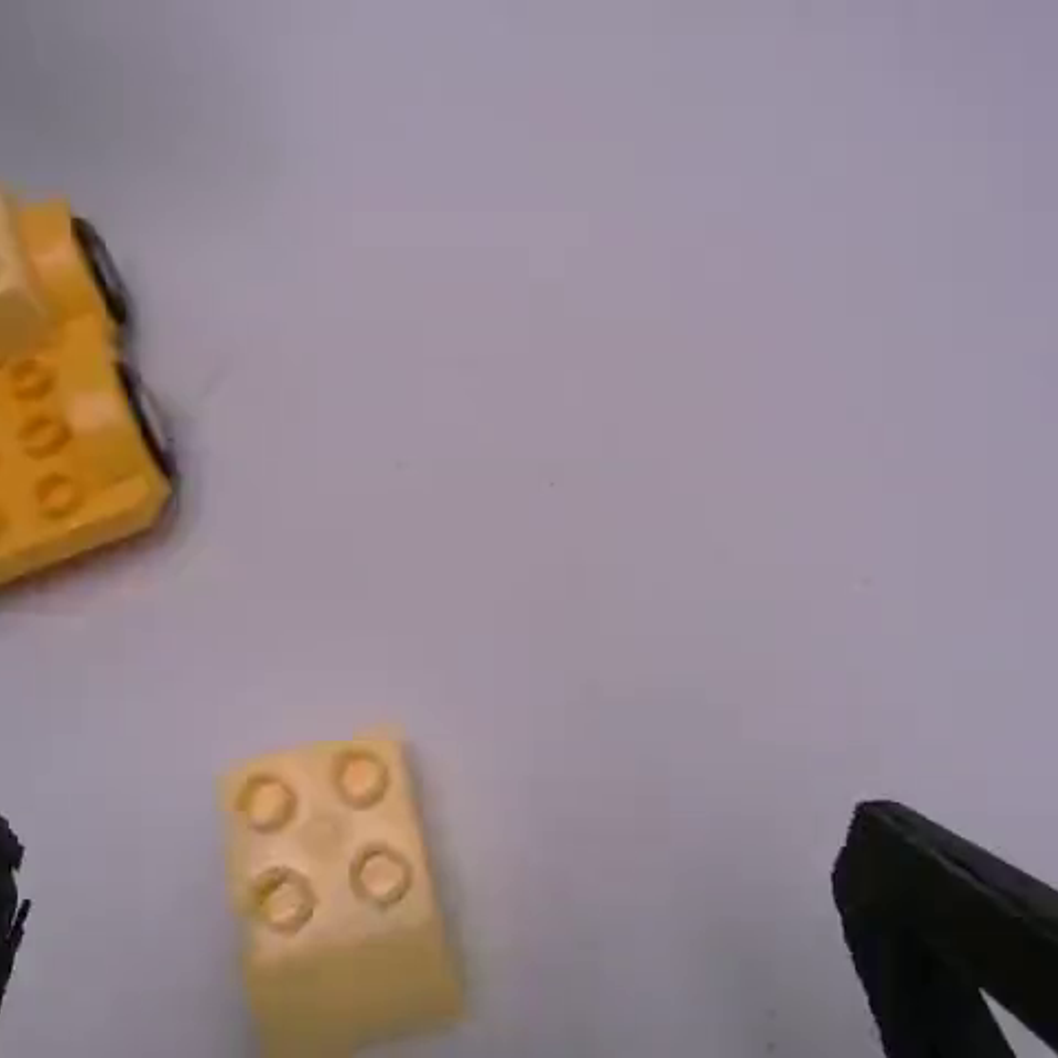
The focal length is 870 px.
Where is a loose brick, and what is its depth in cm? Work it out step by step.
Location: (347, 900)
Opposite edges: (242, 921), (435, 875)
Apparent span = √((435 - 242)² + (921 - 875)²) = 198 px
Physical span ≈ 3.2 cm
Distance from the camera = focal length · physical span / apparent span = 870 · 3.2 / 198 = 14.1 cm
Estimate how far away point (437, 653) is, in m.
0.18
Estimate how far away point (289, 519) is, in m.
0.19
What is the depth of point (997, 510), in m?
0.18
